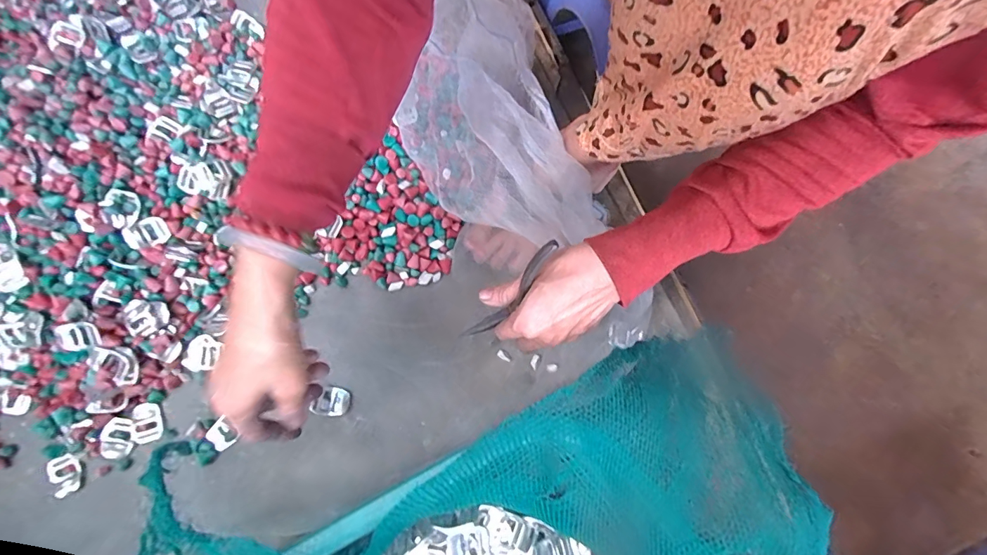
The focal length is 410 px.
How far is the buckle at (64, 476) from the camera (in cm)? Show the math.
Edges: (59, 456), (72, 493)
Actual span ~ 4.1 cm
Apparent span = sqrt((72 - 59)**2 + (493 - 456)**2) = 39 px
Distance = focal length * actual span / apparent span = 410 * 4.1 / 39 = 43.1 cm
